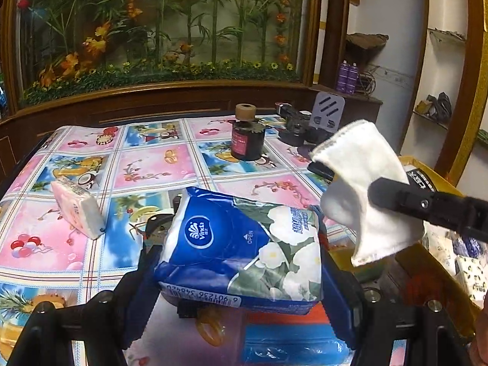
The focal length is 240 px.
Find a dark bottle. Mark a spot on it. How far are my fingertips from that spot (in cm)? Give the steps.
Where the fingertips would meet: at (237, 246), depth: about 13.1 cm
Dark bottle: at (249, 131), depth: about 37.6 cm
Forward = object depth - fingertip depth = 37.6 - 13.1 = 24.5 cm
Right of the fingertips: about 1.8 cm
Down from the fingertips: about -12.3 cm
Straight-line distance = sqrt(forward^2 + right^2 + down^2) = sqrt(24.5^2 + 1.8^2 + (-12.3)^2) = 27.5 cm
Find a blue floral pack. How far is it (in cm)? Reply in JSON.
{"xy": [230, 251], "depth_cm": 10.0}
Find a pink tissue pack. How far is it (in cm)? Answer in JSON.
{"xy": [79, 208], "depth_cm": 19.8}
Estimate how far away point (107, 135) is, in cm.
46.6
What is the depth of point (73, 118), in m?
0.972
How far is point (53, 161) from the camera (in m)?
0.338
